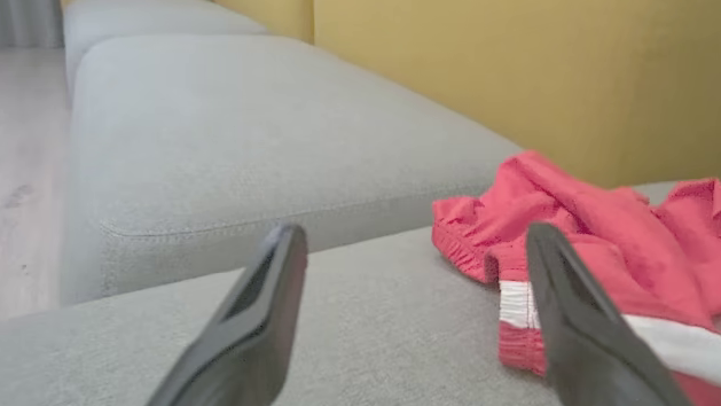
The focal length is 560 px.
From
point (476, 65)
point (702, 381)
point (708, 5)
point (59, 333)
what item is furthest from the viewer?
point (476, 65)

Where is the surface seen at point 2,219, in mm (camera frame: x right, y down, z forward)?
(-768, 36, 1263)

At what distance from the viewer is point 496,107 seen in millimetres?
890

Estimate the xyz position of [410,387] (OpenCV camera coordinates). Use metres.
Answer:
(0.024, 0.087, 0.263)

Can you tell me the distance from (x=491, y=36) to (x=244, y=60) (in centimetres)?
49.7

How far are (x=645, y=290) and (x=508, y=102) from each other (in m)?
0.61

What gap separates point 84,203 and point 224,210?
151mm

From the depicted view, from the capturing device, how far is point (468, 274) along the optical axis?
358mm

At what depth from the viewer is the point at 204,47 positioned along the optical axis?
4.041 feet

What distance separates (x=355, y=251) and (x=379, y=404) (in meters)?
0.15

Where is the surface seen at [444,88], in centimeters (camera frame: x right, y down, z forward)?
(15.5, -21.0, 101.9)

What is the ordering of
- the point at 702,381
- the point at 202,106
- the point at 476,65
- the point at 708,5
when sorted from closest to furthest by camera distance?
1. the point at 702,381
2. the point at 708,5
3. the point at 202,106
4. the point at 476,65

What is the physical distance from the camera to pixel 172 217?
531mm

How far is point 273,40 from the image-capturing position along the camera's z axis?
4.689ft

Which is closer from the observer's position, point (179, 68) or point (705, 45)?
point (705, 45)

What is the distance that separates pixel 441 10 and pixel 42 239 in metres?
0.92

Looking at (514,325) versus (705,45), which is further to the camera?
(705,45)

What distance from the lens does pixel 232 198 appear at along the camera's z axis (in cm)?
55.6

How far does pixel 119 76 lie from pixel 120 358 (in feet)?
2.73

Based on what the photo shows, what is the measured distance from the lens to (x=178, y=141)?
0.66 m

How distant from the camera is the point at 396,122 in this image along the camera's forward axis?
76.3 centimetres

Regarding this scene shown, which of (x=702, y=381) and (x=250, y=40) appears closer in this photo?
(x=702, y=381)

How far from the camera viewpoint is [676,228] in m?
0.35
